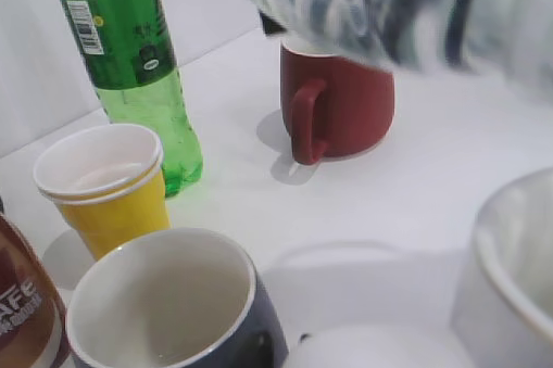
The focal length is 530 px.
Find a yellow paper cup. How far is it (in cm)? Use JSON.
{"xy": [110, 187], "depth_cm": 28.6}
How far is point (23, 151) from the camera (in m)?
0.499
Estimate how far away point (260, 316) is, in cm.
21.6
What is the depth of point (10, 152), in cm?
50.0
